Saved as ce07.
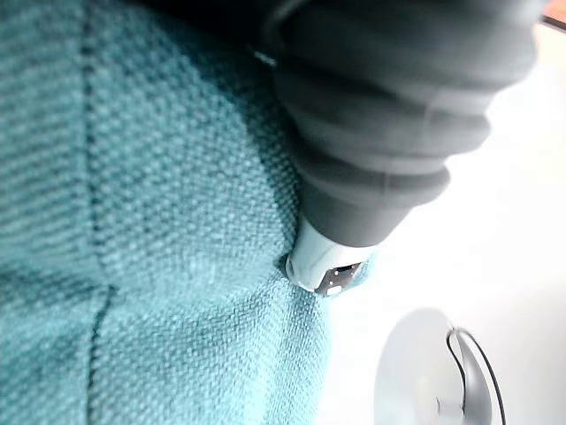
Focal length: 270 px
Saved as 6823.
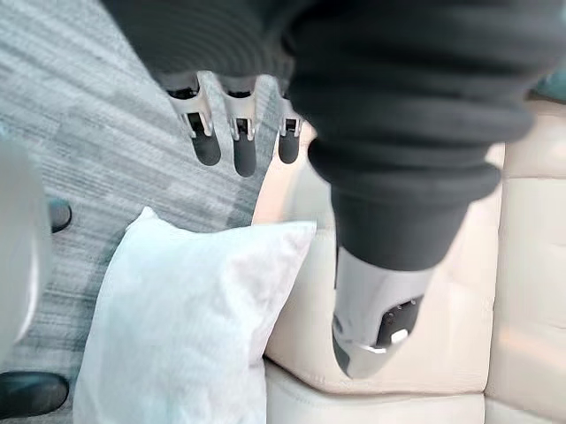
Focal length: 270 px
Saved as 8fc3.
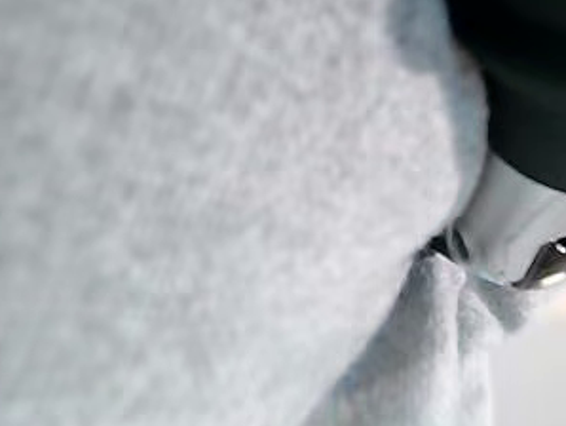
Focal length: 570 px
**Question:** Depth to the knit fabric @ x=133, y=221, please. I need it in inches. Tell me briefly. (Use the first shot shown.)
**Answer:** Around 2.7 in.

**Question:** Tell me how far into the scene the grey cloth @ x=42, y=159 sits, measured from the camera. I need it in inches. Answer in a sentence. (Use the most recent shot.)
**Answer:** I'd estimate 2.1 in.

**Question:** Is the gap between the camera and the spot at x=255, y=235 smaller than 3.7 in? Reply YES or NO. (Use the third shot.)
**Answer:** YES

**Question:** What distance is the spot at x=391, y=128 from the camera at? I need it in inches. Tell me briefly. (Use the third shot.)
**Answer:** Roughly 2.5 in.

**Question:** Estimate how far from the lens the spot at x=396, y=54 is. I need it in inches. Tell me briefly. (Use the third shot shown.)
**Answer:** Depth: 2.4 in.

